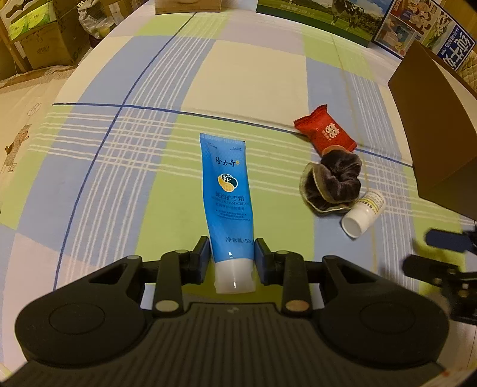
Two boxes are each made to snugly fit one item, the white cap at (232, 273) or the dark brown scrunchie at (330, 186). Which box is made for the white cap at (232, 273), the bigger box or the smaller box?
The smaller box.
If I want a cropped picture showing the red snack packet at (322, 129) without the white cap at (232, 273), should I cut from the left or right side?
Left.
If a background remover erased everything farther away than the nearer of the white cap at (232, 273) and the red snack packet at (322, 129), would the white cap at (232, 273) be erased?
No.
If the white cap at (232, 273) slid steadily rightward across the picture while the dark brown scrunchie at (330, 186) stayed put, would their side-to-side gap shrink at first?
Yes.
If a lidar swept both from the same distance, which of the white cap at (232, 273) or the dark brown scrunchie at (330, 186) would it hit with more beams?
The dark brown scrunchie.
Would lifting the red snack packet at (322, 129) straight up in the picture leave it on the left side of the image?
No.
